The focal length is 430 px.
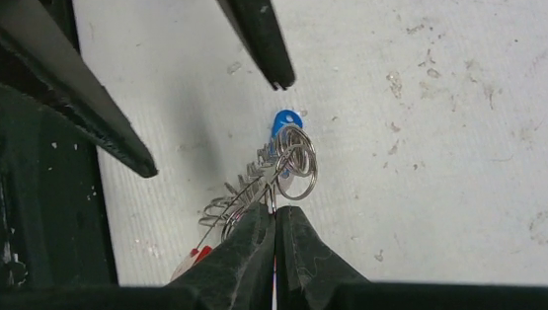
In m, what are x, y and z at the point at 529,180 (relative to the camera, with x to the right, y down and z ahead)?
(0.193, 0.019, 0.317)

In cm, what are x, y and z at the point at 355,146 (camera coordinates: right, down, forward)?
(6.1, -0.6, 31.6)

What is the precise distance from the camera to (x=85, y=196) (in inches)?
11.80

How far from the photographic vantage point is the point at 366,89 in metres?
0.325

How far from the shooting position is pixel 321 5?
0.337 meters

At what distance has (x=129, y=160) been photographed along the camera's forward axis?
0.456 ft

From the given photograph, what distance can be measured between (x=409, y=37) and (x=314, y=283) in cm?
30.0

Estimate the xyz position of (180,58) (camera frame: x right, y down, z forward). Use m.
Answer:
(-0.070, -0.072, 0.323)

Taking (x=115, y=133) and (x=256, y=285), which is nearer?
(x=256, y=285)

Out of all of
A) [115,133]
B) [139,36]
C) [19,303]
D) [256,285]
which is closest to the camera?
[19,303]

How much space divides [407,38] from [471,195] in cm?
13.1

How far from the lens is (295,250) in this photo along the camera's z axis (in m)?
0.096

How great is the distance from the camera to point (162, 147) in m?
0.309

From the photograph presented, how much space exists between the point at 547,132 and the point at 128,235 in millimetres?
321

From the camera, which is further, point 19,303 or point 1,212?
point 1,212

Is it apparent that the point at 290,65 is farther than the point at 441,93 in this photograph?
No

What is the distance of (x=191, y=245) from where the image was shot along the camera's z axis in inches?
11.68

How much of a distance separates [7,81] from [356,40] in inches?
10.55

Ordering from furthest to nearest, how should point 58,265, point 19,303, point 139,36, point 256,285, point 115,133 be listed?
point 139,36 > point 58,265 > point 115,133 > point 256,285 > point 19,303

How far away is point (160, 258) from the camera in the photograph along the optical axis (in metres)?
0.294

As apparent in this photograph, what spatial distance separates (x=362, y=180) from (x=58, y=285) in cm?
22.1

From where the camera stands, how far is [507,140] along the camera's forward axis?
32.3cm
